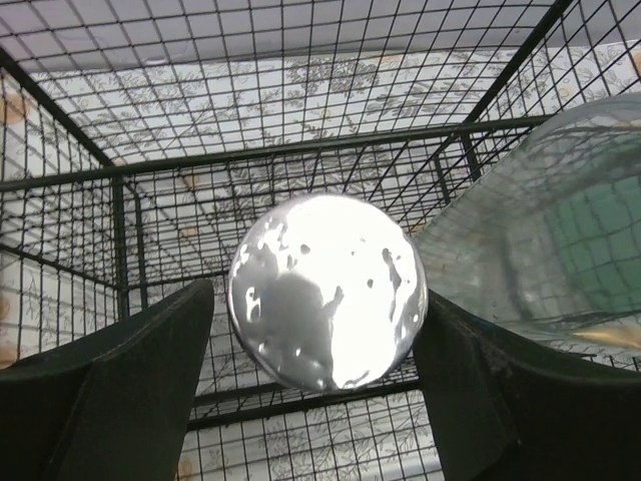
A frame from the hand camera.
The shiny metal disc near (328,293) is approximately 5.5 centimetres in width.
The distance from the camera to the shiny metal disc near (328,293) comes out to 10.8 centimetres.
